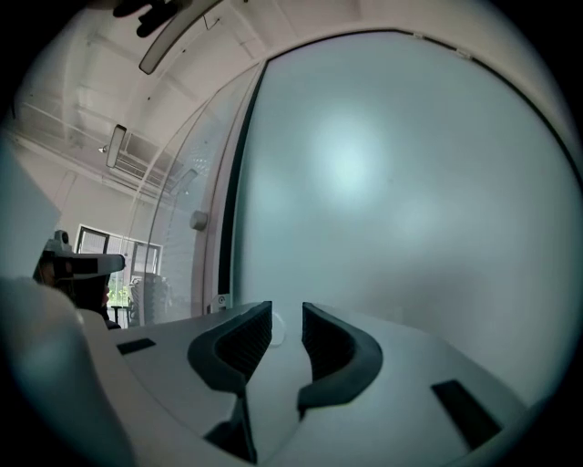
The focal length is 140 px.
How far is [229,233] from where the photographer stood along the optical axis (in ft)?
0.71

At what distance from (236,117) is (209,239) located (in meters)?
0.33

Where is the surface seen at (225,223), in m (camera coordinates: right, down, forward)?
(-0.105, -0.016, 0.212)

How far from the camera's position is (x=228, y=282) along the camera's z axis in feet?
0.64

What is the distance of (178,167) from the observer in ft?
1.39

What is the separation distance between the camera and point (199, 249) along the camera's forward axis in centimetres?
19.3

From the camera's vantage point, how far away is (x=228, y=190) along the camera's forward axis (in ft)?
0.73

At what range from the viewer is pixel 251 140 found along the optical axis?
0.28 m

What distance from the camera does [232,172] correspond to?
0.24 metres

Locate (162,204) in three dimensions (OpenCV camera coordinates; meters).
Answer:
(-0.474, -0.108, 0.398)

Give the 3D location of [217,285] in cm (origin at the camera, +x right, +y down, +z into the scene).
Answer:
(-10.4, 7.3, 17.7)

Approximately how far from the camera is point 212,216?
0.680 feet

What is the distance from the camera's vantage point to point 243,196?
9.44 inches

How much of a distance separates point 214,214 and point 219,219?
15 millimetres

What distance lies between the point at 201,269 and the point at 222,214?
0.299 ft
